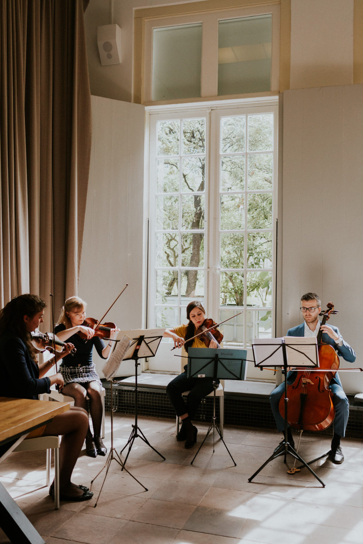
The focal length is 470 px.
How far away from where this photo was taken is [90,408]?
132 inches

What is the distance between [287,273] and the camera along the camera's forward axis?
412 cm

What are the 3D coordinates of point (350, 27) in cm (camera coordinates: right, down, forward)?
(147, -213, 409)

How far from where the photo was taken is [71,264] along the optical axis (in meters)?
4.13

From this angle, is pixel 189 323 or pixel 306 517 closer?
pixel 306 517

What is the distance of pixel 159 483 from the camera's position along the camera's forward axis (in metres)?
2.85

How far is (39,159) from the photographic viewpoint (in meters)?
3.94

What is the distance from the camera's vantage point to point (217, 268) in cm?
456

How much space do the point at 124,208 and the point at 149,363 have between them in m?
1.57

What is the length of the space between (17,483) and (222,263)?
2607 millimetres

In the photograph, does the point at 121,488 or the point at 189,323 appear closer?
the point at 121,488

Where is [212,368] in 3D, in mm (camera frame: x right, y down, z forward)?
(213, 664, 3236)

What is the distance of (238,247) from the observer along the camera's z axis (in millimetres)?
4531

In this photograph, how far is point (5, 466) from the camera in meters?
3.06

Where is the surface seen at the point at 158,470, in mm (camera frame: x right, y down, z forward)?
(-146, 1292, 3055)

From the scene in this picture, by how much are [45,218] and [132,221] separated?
83 cm

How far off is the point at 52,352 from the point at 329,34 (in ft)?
11.7

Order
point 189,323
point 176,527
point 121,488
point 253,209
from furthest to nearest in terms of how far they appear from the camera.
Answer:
point 253,209
point 189,323
point 121,488
point 176,527

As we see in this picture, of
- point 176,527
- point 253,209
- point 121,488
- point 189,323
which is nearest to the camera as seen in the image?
point 176,527

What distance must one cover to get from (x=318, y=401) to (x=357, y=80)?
2.82 metres

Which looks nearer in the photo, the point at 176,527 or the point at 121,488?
the point at 176,527

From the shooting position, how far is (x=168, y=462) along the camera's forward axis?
3193 millimetres

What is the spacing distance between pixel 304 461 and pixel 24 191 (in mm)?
2833
